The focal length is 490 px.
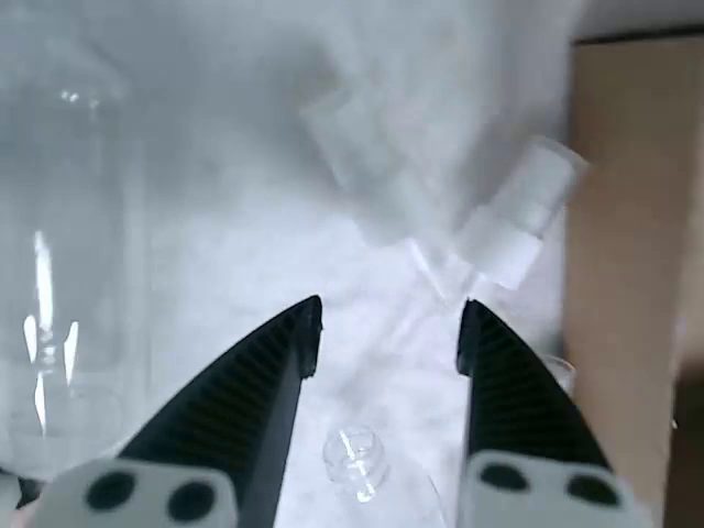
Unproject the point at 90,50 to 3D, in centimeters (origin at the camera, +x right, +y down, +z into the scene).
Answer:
(-7.4, -5.9, 13.6)

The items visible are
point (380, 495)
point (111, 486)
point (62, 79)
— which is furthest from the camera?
point (380, 495)

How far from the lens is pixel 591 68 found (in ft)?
0.506

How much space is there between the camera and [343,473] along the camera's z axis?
0.195 metres

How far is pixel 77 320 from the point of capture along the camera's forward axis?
0.162 m

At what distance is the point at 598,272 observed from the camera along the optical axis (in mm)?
170

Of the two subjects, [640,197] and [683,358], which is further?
[683,358]

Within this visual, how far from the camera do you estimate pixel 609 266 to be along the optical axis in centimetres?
16.3

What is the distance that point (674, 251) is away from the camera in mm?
133

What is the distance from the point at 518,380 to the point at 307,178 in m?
0.089

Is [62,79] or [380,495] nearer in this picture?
[62,79]

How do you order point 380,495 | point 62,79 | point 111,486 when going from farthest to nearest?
point 380,495 > point 62,79 > point 111,486

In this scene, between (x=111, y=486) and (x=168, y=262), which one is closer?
(x=111, y=486)

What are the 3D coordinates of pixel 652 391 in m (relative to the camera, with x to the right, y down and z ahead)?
(0.089, 0.039, 0.152)

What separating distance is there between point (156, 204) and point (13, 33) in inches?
2.24

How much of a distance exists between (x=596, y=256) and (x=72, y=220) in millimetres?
169

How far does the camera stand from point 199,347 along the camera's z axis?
167 mm

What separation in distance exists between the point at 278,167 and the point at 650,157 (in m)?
0.106

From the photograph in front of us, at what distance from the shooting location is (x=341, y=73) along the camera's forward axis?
0.494 feet

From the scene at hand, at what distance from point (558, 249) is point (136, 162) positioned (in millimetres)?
146

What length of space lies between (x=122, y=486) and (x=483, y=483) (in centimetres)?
5.4

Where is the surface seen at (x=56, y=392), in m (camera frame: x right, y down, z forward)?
(-0.104, 0.043, 0.169)

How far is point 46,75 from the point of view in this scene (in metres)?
0.137
